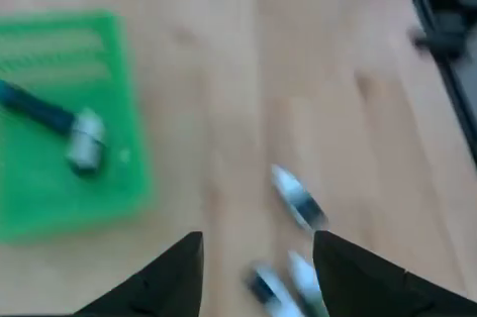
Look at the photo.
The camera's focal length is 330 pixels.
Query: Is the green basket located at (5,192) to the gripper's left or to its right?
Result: left
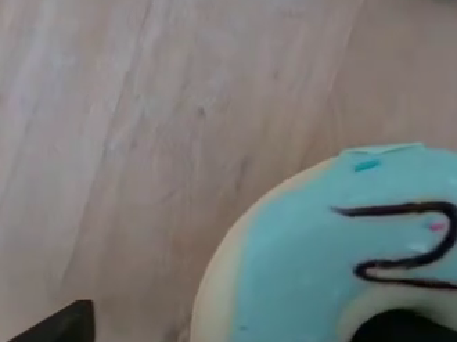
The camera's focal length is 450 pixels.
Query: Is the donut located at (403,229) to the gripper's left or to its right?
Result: right
